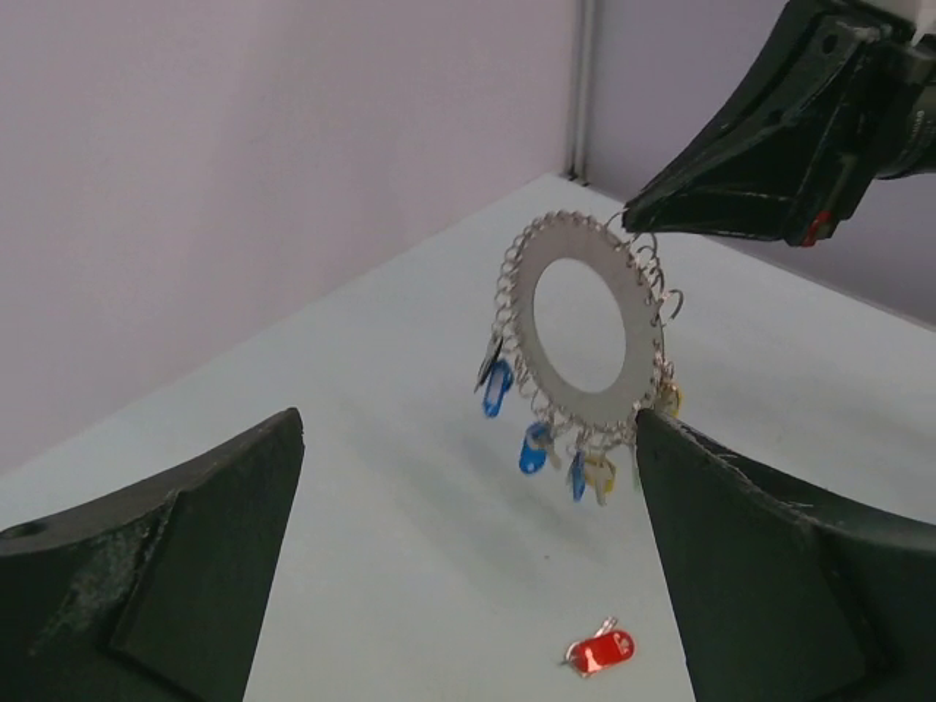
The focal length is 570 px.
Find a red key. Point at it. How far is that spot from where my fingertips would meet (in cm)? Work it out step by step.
Where the fingertips would meet: pixel (465, 423), depth ~ 14.9 cm
Red key: pixel (609, 650), depth ~ 43.2 cm
Forward = object depth - fingertip depth = 43.2 - 14.9 = 28.3 cm
Right of the fingertips ~ 10.6 cm
Down from the fingertips ~ 20.7 cm
Distance = sqrt(forward**2 + right**2 + down**2) = sqrt(28.3**2 + 10.6**2 + 20.7**2) = 36.6 cm
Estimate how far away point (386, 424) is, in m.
0.607
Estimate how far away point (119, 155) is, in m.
0.513
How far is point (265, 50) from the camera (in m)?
0.557
